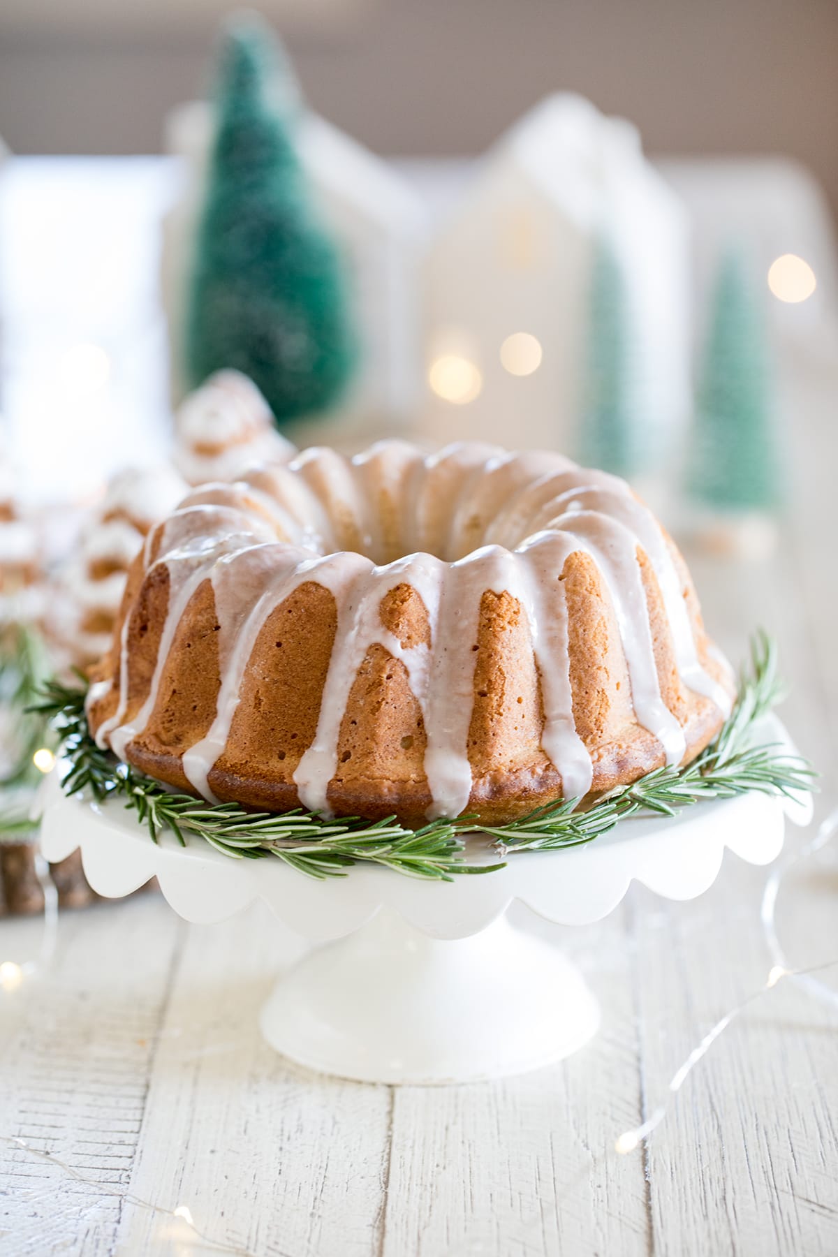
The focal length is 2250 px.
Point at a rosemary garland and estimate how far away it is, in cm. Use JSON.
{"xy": [438, 840], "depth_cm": 77.1}
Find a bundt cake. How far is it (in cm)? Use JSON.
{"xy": [410, 637], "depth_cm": 79.6}
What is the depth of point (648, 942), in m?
0.97
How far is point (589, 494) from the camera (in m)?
0.85
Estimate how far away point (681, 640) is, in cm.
85.5
